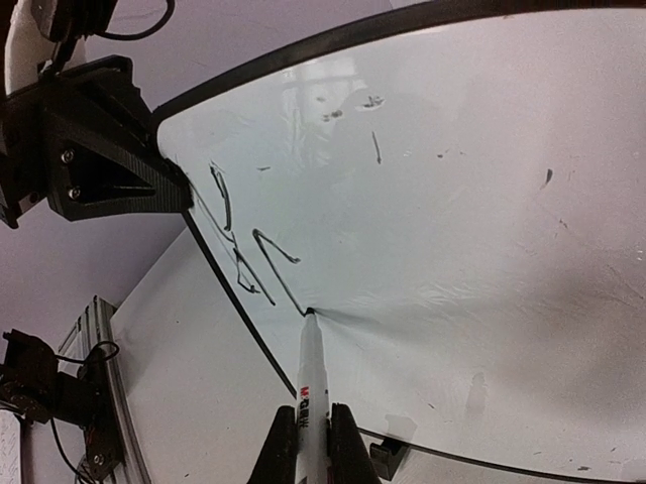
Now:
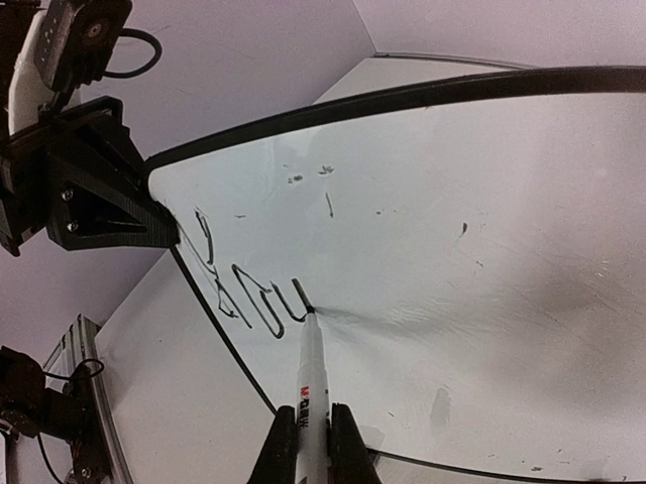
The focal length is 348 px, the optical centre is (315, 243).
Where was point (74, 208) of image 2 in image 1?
[75, 172]
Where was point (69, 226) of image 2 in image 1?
[70, 192]
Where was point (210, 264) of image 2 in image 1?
[228, 230]
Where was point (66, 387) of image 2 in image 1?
[80, 371]
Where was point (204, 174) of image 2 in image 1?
[220, 116]
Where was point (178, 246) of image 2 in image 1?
[191, 210]
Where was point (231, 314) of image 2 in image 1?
[252, 289]
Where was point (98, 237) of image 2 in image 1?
[101, 202]
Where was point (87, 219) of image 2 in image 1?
[91, 185]
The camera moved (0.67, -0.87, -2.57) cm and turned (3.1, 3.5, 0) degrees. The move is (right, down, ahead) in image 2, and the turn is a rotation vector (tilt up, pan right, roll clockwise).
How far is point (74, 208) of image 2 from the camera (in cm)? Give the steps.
In image 1: (75, 172)
Lens distortion: too large to triangulate
Estimated depth ≈ 15.6 cm
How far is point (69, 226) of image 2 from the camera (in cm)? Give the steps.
In image 1: (70, 192)
Lens distortion: too large to triangulate
Estimated depth ≈ 15.9 cm
